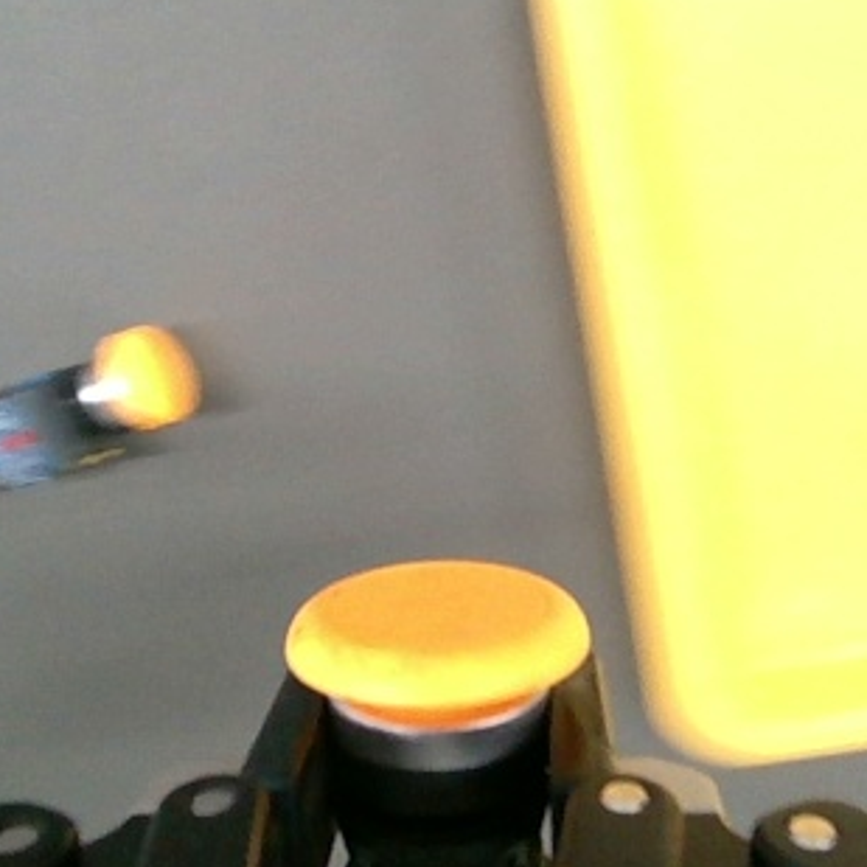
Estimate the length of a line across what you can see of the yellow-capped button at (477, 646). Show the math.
True size: about 4.0 cm
Opposite edges: (284, 646), (590, 646)
Size in pixels = 590 - 284 = 306 px
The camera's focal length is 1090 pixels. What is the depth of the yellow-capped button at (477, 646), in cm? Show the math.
Depth = focal length * true size / size in pixels = 1090 * 4.0 / 306 = 14.2 cm
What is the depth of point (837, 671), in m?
0.438
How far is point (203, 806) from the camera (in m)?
0.117
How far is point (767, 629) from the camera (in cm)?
43.9
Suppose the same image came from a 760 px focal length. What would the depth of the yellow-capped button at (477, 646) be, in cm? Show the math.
Depth = focal length * true size / size in pixels = 760 * 4.0 / 306 = 9.9 cm
